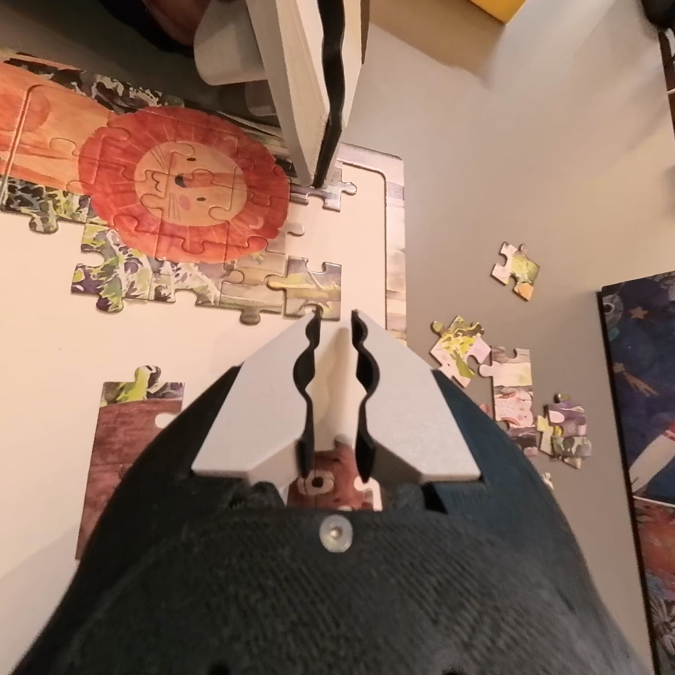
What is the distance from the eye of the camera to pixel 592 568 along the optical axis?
17.5 centimetres

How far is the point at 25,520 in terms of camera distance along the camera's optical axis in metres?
0.109

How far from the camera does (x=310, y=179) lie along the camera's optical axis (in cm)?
11.7

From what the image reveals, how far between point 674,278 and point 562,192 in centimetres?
10.0

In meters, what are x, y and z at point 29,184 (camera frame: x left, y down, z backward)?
(0.142, -0.070, -0.130)

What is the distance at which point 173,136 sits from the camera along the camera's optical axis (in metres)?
0.153

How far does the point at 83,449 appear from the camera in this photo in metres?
0.118

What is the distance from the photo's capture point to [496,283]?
7.78 inches

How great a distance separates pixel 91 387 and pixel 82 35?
0.185m

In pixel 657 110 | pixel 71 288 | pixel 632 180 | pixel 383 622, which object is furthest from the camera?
pixel 657 110

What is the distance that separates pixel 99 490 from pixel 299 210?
0.541 feet

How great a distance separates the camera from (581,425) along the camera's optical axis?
19.3cm

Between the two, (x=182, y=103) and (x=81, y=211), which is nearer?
(x=81, y=211)

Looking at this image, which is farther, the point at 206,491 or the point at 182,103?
the point at 182,103

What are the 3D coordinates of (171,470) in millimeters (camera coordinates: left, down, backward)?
(37, 30, -64)

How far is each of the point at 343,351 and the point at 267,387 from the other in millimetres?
76

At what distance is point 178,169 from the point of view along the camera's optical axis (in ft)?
0.494

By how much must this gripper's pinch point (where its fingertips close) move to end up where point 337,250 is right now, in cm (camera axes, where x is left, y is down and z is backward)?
(0.0, -3.7, -1.6)

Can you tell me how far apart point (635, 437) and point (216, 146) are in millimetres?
325

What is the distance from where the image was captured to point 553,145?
24.1 centimetres

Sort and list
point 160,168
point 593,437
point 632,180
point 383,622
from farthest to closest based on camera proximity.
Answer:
point 632,180 → point 593,437 → point 160,168 → point 383,622

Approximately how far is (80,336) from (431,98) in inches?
10.63

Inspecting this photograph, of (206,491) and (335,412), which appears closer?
(206,491)

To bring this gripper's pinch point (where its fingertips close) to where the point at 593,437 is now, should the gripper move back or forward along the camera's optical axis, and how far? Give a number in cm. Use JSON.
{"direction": "forward", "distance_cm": 4.2}

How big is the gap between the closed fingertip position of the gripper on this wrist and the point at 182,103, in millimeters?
145

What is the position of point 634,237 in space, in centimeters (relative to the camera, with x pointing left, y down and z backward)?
(-26.1, -8.8, -24.9)

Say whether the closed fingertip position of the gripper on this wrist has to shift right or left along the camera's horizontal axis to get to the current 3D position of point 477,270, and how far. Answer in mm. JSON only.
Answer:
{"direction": "right", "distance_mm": 96}
